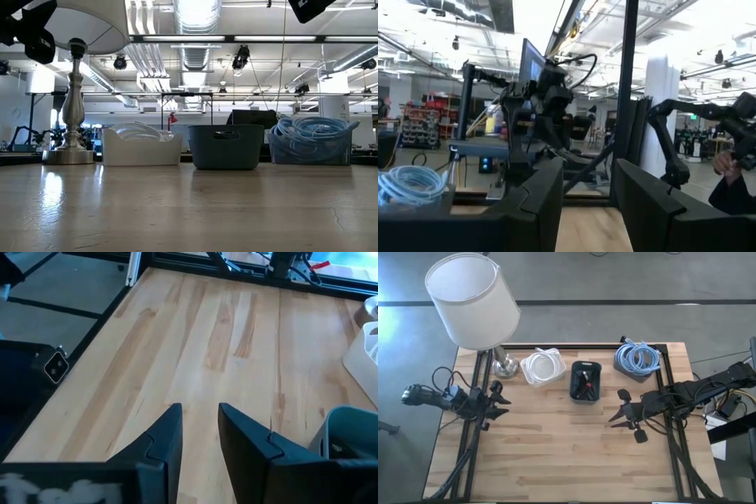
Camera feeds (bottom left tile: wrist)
To reach the dark bin near (362, 440), the hand has to go right.
The dark bin near (362, 440) lies ahead of the gripper tips, along the gripper axis, by seventeen centimetres.
Viewed through the wrist-mounted camera, the dark bin near (362, 440) is displaced vertically from the gripper's boresight by fourteen centimetres down.
